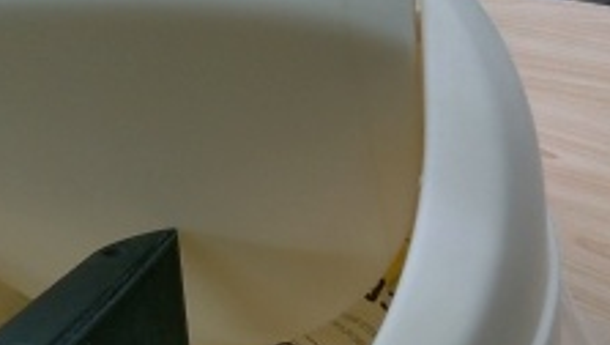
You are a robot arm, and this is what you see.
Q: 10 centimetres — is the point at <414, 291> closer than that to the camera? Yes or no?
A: yes
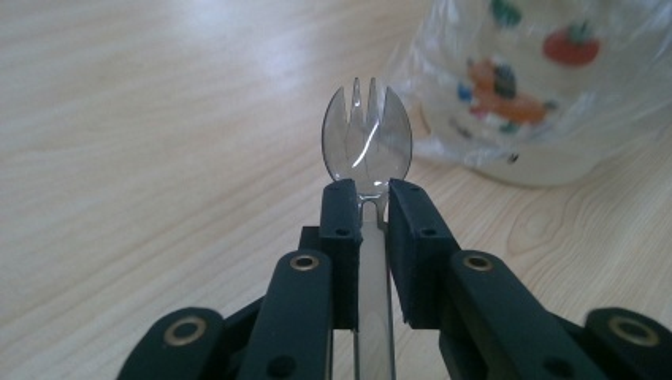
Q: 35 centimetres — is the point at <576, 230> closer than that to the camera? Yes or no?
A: yes
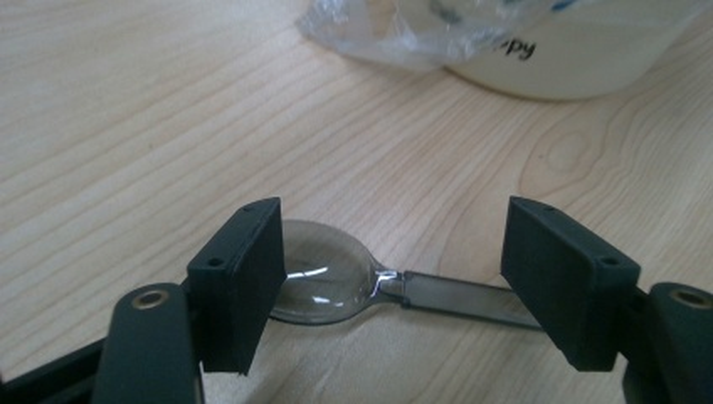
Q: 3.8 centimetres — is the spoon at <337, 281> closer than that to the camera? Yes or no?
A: no
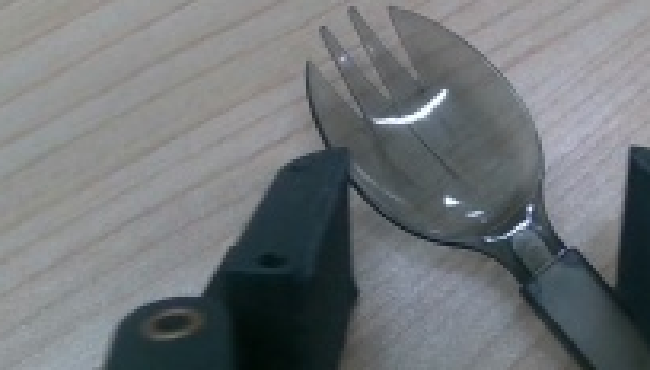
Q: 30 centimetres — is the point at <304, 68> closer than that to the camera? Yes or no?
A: yes
